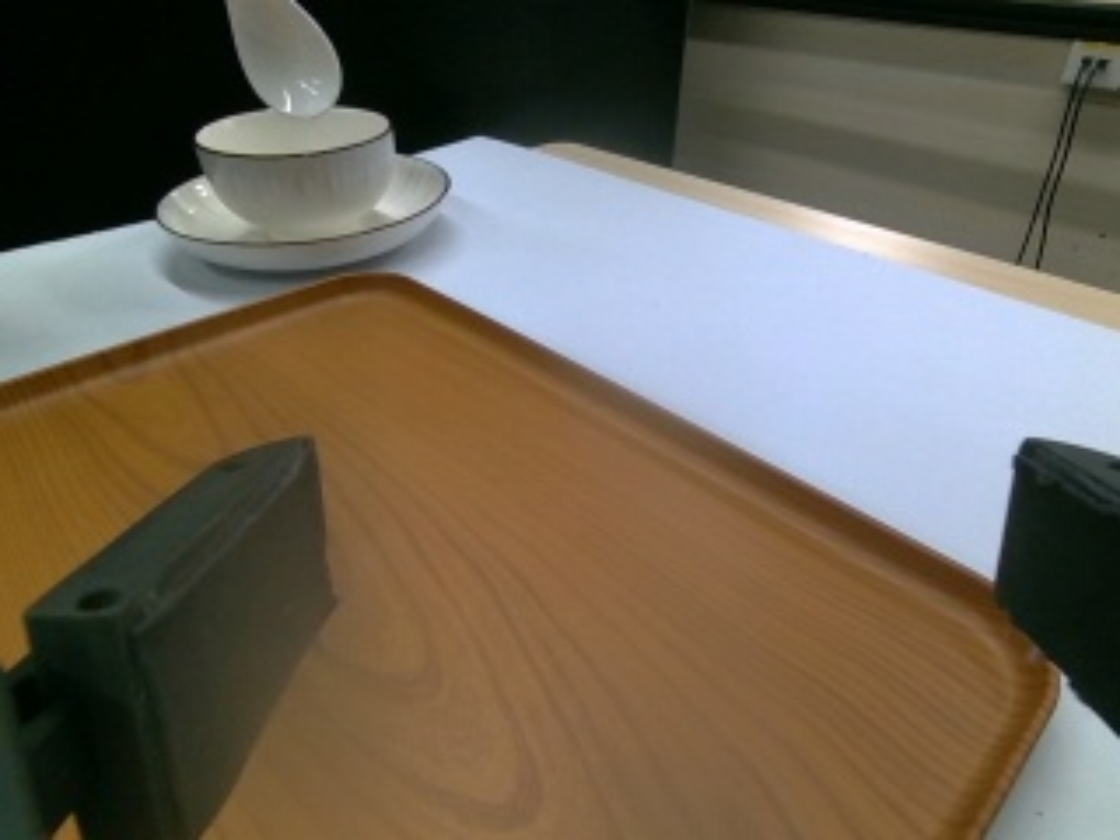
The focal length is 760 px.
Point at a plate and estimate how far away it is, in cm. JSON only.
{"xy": [211, 232], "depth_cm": 45.9}
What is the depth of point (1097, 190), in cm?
123.7
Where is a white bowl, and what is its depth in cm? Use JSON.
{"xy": [299, 169], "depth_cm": 41.4}
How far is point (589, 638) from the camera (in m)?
0.225
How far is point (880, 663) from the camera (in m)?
0.217
